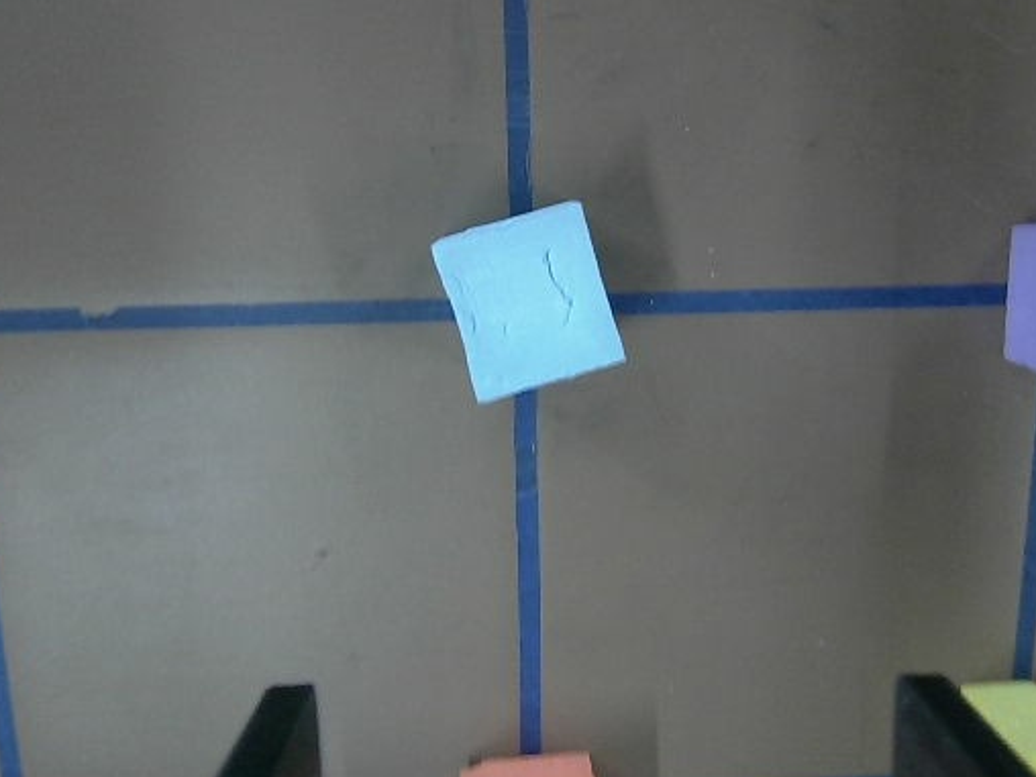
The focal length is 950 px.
The real width of the block at <523, 282> is roughly 2.2 inches.
